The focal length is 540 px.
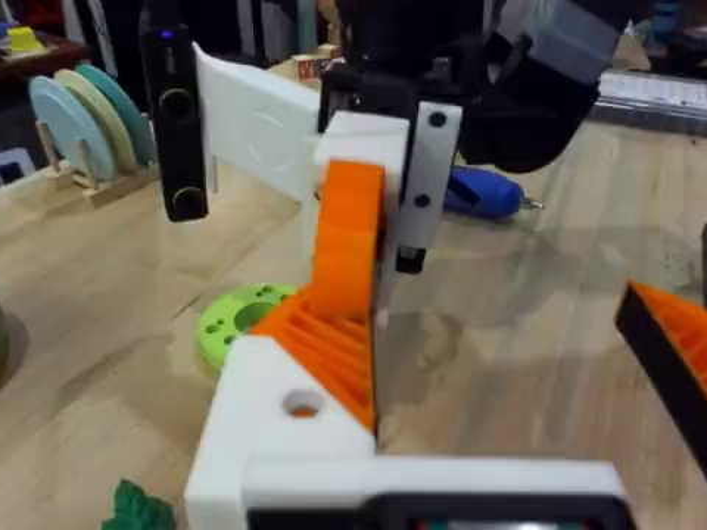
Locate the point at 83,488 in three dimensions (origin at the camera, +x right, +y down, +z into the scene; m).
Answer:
(-0.154, 0.128, 0.312)

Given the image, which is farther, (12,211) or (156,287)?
(12,211)

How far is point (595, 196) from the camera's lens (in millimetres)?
592

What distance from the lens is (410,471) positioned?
107mm

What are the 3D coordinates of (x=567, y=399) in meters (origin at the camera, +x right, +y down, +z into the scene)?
(0.146, 0.092, 0.359)

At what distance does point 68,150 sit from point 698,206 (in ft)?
2.237

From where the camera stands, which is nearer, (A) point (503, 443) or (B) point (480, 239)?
(A) point (503, 443)

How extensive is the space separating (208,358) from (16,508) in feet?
0.440

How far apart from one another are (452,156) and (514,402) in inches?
7.80

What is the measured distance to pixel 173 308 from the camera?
44.0 cm

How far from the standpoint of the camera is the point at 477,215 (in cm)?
55.0

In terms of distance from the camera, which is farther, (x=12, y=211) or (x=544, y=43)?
(x=12, y=211)

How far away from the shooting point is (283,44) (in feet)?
8.661

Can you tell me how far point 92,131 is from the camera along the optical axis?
1.762ft

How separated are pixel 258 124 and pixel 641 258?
0.389 m

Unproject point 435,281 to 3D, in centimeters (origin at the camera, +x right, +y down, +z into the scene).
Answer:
(7.2, 1.5, 46.7)

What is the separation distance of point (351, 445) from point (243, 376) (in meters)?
0.038

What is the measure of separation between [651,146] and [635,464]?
1.739 ft

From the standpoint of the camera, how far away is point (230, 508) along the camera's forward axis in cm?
11.6

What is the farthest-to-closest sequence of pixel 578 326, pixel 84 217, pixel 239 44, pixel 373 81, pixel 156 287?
pixel 239 44, pixel 84 217, pixel 156 287, pixel 578 326, pixel 373 81

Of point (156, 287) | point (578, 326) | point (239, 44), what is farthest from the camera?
point (239, 44)

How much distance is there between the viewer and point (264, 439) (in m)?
0.129

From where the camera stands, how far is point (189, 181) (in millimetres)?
341
